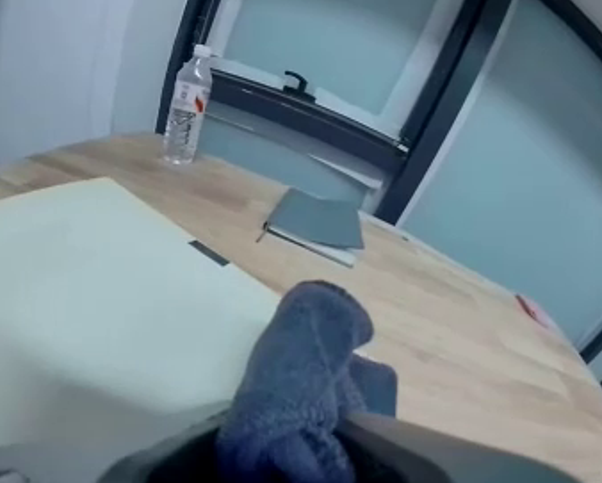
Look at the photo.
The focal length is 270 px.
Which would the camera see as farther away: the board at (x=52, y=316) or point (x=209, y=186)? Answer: Point (x=209, y=186)
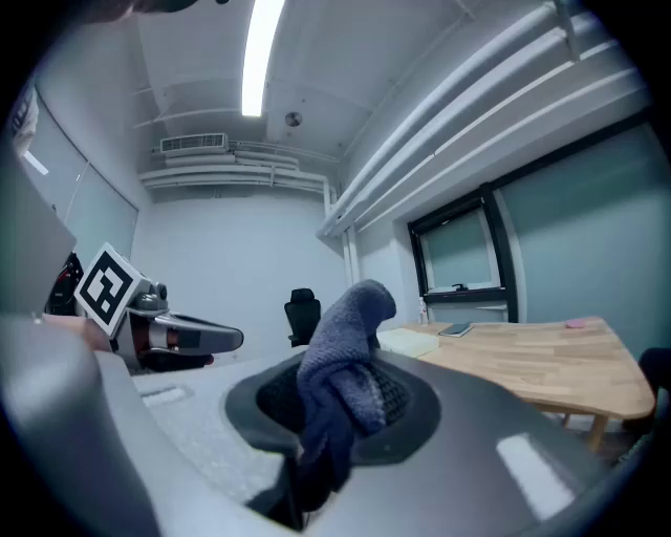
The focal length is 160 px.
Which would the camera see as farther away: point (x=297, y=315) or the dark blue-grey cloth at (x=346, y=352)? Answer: Point (x=297, y=315)
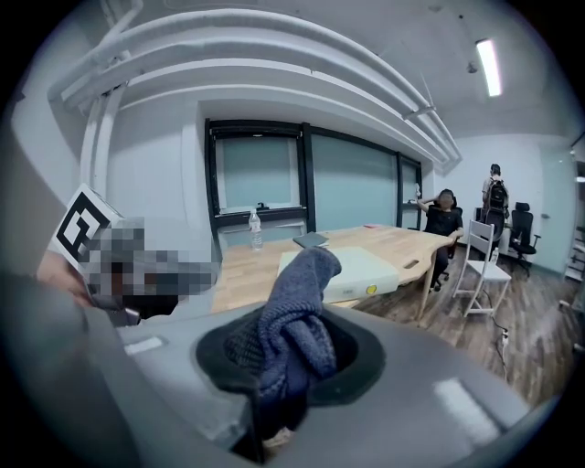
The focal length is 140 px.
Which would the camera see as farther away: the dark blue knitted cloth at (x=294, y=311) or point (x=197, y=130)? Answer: Point (x=197, y=130)
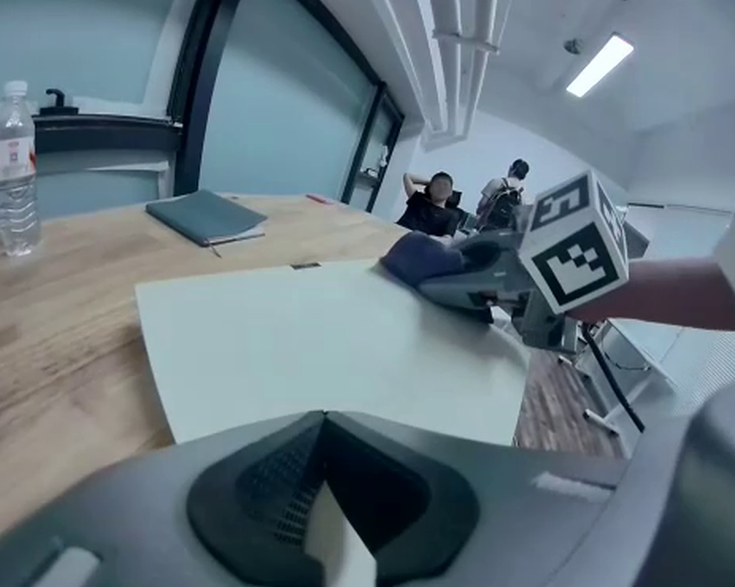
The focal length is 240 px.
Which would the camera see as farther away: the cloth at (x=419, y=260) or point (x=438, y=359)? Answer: The cloth at (x=419, y=260)
